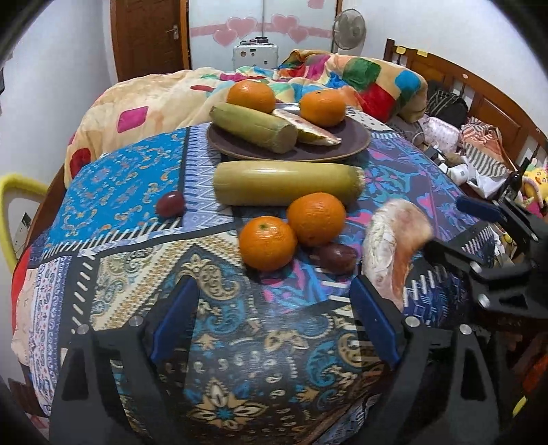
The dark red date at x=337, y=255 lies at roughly 12.0 cm from the camera.
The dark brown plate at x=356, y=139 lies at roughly 22.4 cm from the camera.
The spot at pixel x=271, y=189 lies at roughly 14.8 cm from the camera.
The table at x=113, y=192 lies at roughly 18.3 cm from the camera.
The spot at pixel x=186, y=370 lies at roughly 8.1 cm from the camera.
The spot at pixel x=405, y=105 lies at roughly 53.2 cm from the camera.
